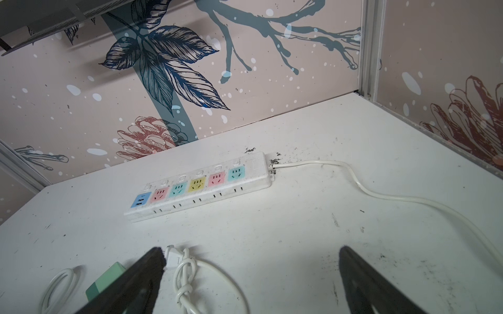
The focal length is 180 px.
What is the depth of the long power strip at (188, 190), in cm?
36.6
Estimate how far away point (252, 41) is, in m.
0.492
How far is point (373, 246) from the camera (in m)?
0.215
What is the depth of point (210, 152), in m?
0.499
